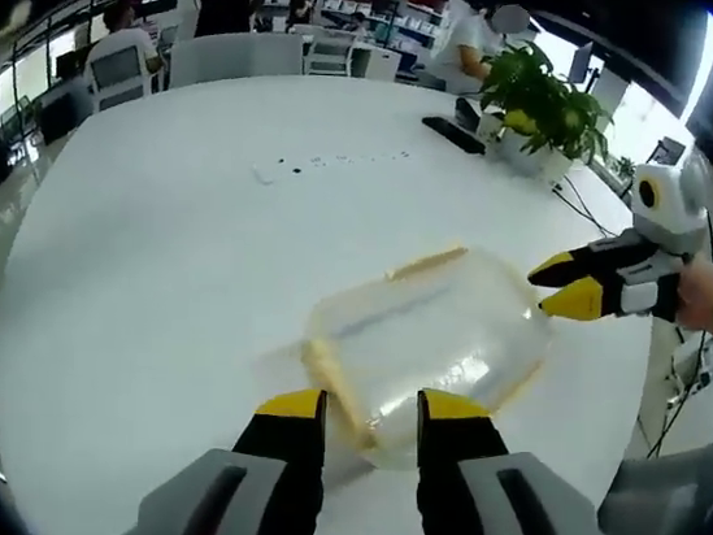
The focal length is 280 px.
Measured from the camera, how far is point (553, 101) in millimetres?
400

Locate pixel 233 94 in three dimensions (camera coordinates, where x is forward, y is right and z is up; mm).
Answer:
(526, -310, 421)

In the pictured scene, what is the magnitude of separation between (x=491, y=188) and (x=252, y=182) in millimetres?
407

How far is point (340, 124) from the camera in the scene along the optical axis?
48.5cm

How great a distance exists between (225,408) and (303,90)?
0.722m

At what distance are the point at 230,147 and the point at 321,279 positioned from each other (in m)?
0.279

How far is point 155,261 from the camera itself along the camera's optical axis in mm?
216

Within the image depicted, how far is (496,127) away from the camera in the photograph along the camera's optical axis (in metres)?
0.583

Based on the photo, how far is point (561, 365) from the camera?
0.768ft

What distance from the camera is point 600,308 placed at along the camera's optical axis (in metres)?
0.131

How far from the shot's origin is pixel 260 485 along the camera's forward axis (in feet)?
0.153

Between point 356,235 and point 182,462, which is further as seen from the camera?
point 356,235

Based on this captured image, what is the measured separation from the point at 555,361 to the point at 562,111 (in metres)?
0.533

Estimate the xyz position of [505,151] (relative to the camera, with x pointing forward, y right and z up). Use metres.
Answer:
(0.580, 0.377, 0.298)

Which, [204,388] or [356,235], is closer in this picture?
[204,388]

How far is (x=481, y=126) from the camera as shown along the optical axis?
2.009ft
